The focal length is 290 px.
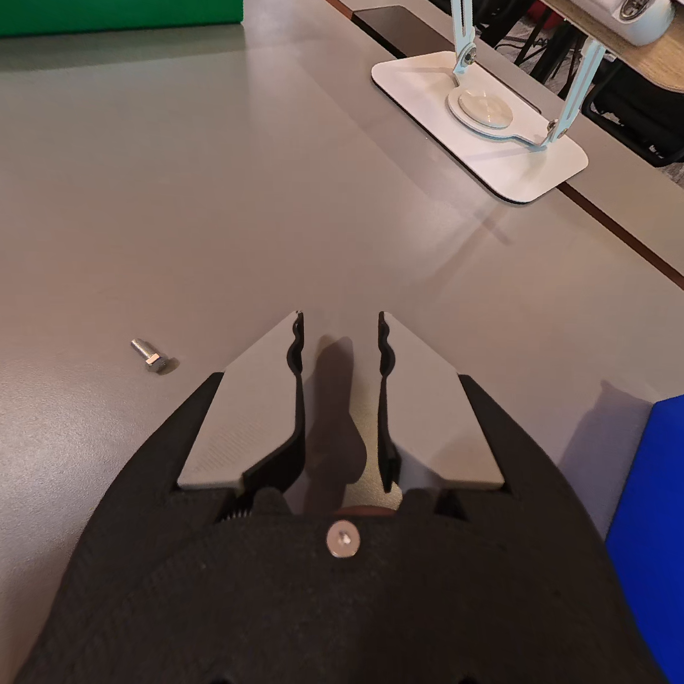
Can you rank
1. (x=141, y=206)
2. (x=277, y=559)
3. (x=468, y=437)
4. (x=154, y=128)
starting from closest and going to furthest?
(x=277, y=559) → (x=468, y=437) → (x=141, y=206) → (x=154, y=128)

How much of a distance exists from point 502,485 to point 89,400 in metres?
0.175

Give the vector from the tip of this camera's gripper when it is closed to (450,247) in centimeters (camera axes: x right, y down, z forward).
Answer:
(8.7, -6.1, 7.7)

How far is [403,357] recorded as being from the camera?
10.1 cm

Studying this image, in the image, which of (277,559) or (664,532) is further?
(664,532)

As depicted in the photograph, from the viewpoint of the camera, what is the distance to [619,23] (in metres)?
0.149

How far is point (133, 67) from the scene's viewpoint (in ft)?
0.794

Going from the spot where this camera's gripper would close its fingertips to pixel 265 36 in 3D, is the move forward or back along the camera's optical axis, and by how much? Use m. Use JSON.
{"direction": "forward", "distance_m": 0.148}

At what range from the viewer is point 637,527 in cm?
15.0

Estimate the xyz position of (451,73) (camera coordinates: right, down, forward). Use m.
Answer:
(0.131, -0.319, 0.341)

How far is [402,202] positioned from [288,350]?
19.4 centimetres

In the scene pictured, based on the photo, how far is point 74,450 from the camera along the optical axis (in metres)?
0.130

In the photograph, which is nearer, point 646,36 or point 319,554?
point 319,554

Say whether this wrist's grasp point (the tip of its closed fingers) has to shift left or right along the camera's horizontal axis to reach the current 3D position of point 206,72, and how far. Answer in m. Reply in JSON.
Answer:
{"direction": "left", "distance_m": 0.122}

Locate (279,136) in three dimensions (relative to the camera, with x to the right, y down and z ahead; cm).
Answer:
(-5.3, -17.3, 24.3)

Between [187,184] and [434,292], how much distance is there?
192mm

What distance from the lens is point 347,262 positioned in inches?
8.01

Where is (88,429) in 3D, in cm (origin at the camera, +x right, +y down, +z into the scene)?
(-11.8, 4.1, 13.4)

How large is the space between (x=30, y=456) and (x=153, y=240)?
127mm

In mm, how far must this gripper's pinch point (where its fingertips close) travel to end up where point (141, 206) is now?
155

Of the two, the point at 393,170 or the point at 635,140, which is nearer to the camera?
the point at 393,170

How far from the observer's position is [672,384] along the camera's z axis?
8.50 inches

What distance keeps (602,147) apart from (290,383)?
0.491 m

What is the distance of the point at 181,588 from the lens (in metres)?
0.044

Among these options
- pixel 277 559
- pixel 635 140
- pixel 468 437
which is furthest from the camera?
pixel 635 140

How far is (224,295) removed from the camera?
0.574 feet

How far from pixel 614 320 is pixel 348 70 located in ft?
1.162
